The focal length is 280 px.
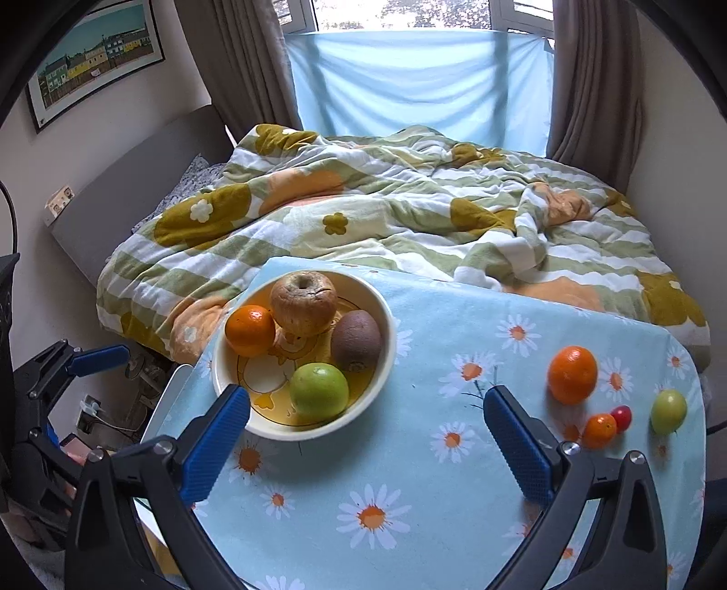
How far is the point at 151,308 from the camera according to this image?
633 mm

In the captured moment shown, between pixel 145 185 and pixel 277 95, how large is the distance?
75.8 cm

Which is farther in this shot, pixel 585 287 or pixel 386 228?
pixel 386 228

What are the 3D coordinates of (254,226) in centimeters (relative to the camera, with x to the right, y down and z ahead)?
(-30.2, -22.8, 70.0)

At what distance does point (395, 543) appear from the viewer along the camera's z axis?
174 millimetres

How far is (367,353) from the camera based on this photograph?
0.253m

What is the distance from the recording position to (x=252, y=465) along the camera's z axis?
0.757ft

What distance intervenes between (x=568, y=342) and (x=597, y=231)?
65.4 cm

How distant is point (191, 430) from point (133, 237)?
0.931 m

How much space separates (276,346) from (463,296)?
0.227m

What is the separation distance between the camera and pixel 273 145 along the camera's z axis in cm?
84.8

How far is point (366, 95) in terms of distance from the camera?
3.658 feet

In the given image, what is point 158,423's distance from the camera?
0.236 metres

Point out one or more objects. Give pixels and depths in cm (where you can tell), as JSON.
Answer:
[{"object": "small orange fruit", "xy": [599, 430]}, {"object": "cream bowl", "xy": [386, 317], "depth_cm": 27.3}, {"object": "red tomato", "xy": [621, 417]}, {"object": "flowered quilt", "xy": [386, 218], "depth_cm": 68.4}, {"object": "green tomato", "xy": [668, 410]}, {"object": "small table", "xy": [454, 476], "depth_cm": 20.5}]

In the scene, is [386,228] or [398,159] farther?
[398,159]

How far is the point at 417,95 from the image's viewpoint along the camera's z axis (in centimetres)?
105.4

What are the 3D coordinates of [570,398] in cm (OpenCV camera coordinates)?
(19.6, 8.4, 20.1)

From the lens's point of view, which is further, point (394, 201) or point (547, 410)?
point (394, 201)
